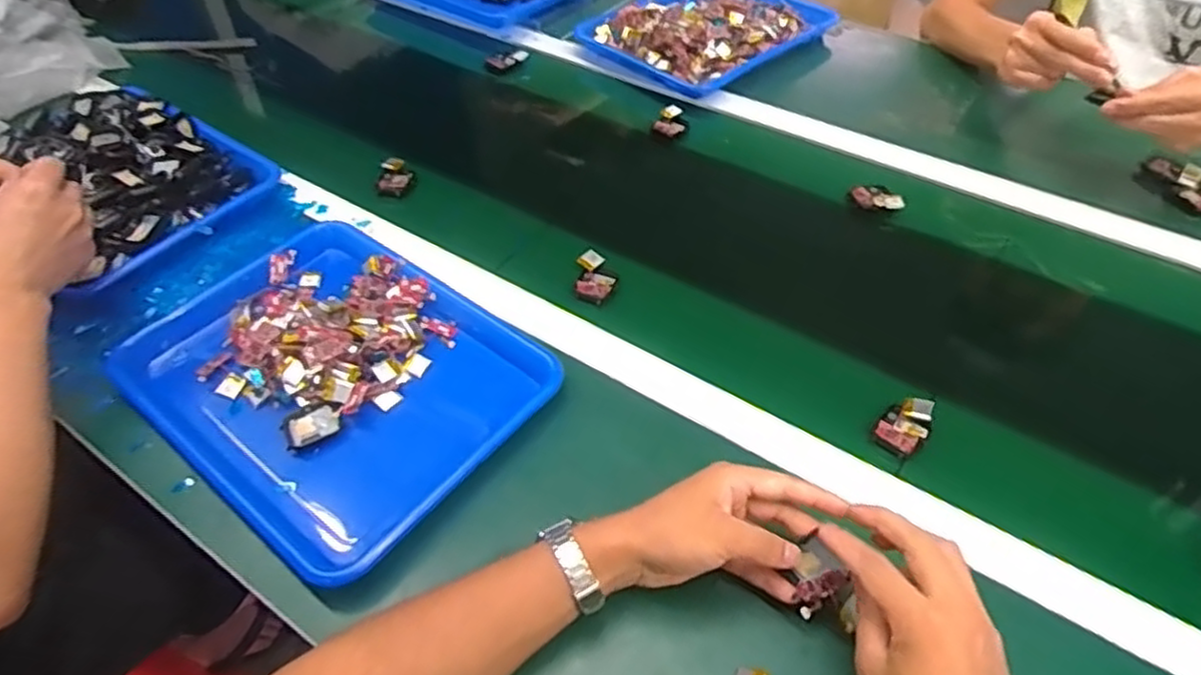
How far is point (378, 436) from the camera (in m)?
0.605
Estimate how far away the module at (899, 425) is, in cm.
57.7
